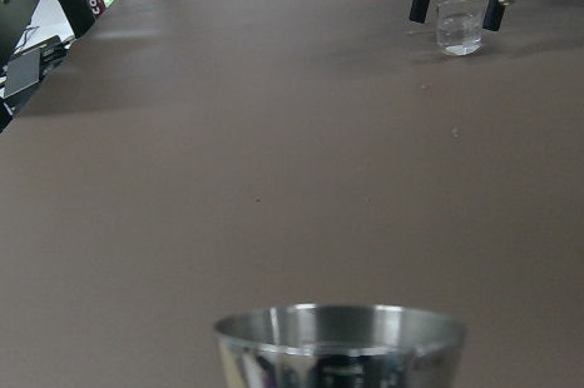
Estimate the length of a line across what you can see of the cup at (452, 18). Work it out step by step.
True span: about 4.7 cm
Opposite edges: (436, 18), (483, 18)
Span in the image = 483 - 436 = 47 px
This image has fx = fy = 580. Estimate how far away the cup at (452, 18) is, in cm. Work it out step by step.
Distance from the camera = focal length * true span / span in the image = 580 * 4.7 / 47 = 58.0 cm
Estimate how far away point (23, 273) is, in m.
0.485
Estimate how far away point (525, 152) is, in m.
0.473
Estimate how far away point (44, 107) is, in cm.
72.1
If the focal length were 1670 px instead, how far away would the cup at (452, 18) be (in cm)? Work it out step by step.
Distance from the camera = focal length * true span / span in the image = 1670 * 4.7 / 47 = 167.0 cm
